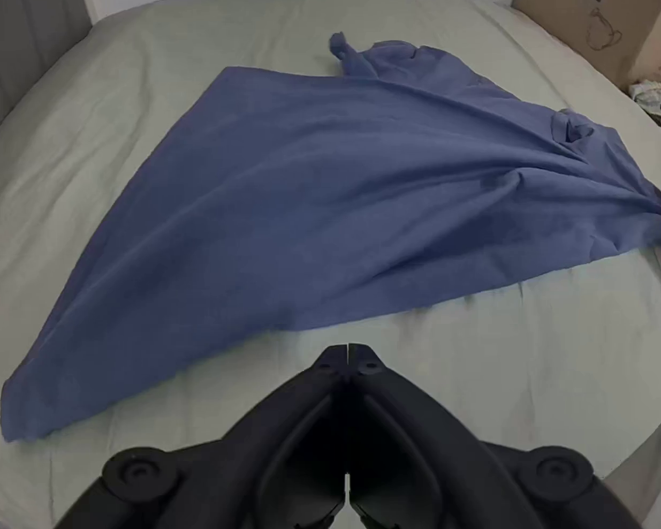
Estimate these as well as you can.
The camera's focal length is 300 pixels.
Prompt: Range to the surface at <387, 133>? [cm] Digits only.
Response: 25.0

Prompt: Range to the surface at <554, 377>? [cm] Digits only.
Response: 16.5

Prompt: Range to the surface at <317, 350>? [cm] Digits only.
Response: 17.9

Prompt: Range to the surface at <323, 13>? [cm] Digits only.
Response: 44.8

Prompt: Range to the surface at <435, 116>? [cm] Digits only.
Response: 28.1

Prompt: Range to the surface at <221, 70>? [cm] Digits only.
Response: 32.8

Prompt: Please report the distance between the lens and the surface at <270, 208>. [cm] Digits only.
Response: 21.7

